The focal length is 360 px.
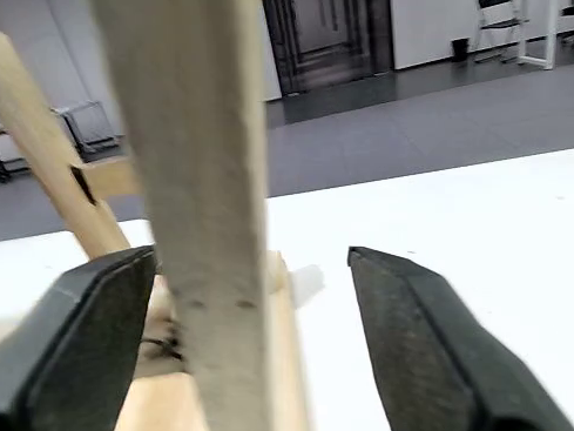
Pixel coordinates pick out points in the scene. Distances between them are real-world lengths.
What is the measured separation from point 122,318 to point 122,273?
0.010 metres

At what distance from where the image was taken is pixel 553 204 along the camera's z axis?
1.103ft

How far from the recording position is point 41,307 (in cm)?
5.9

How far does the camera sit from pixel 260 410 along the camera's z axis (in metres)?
0.079

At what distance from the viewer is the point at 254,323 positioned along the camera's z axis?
6.8 cm

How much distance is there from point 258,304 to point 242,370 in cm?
1.8

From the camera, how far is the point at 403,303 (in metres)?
0.071

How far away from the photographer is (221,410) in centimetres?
7.8

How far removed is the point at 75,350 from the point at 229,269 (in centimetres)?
3.0

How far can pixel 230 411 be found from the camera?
78 mm

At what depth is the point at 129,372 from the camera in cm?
7.9

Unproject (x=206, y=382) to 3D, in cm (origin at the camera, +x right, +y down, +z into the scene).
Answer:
(-1.7, 3.5, 7.3)

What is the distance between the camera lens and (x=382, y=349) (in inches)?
3.23

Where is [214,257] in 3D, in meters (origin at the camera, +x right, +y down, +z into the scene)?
(-0.013, 0.007, 0.061)

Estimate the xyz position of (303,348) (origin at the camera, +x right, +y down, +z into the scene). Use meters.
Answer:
(0.011, 0.089, 0.236)
